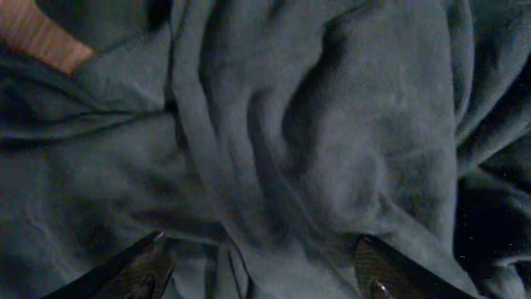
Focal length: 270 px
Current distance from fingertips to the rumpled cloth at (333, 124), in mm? Around 50 millimeters to the rumpled cloth at (333, 124).
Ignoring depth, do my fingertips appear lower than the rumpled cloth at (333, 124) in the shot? Yes.
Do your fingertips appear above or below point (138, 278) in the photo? The fingertips appear above point (138, 278) in the photo.
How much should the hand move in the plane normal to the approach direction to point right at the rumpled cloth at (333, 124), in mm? It's 25 millimeters right and 39 millimeters up in the gripper's frame.
